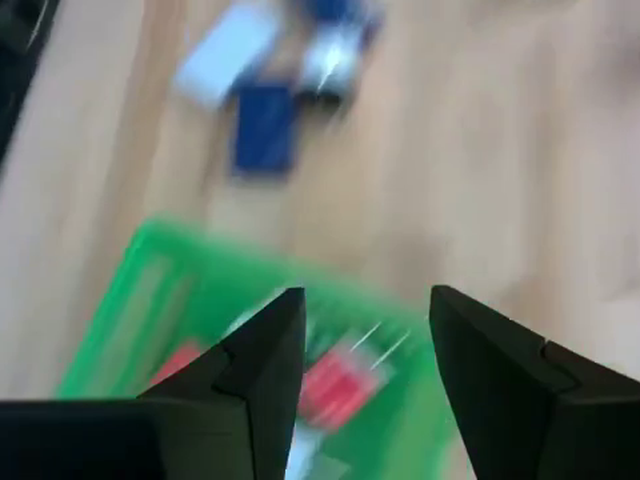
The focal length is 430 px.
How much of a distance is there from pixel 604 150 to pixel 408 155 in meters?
0.111

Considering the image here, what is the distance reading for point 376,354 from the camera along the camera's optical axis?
22.1 cm

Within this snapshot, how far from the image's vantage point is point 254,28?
0.268m

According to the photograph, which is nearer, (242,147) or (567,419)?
(567,419)

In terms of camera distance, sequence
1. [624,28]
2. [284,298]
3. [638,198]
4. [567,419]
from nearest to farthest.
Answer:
[567,419] < [284,298] < [638,198] < [624,28]

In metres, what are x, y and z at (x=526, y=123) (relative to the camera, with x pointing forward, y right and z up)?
(0.248, 0.120, 0.068)

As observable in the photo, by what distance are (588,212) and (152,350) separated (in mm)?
243

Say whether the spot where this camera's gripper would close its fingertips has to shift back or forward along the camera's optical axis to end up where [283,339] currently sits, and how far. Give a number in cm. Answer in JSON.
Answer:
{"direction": "back", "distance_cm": 3.0}

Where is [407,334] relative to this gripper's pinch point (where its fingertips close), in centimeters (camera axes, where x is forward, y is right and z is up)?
(11.3, 3.0, -3.0)

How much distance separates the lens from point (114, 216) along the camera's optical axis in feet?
0.865

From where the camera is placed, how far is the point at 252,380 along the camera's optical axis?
6.4 centimetres

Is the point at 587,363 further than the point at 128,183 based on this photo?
No

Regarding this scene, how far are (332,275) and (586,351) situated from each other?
13.6cm

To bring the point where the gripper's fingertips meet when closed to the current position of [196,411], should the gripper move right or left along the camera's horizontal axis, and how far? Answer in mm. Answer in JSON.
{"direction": "left", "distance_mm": 28}

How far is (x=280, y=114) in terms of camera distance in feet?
0.817

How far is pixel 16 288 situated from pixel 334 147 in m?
0.203

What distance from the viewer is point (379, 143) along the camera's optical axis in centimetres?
25.6

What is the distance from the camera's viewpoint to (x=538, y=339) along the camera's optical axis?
0.244 feet

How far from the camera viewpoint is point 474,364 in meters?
0.080

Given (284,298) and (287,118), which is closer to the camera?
(284,298)

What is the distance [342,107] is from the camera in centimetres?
26.0

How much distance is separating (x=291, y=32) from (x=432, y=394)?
0.769 ft

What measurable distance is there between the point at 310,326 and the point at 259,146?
0.103m

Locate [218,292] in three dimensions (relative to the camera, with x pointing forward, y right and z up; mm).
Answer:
(243, -56, -29)

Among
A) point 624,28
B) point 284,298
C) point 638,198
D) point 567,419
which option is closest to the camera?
point 567,419

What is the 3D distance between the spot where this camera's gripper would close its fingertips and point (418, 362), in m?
0.124

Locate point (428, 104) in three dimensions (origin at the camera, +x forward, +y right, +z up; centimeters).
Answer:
(25.8, 6.5, 8.1)
